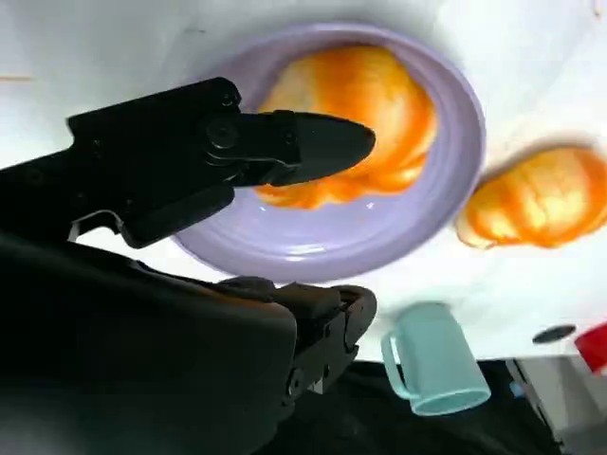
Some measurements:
breadth of the mug at (432, 364) - 9.1 cm
which nearer the plate at (436, 203) vs the mug at (432, 364) - The plate
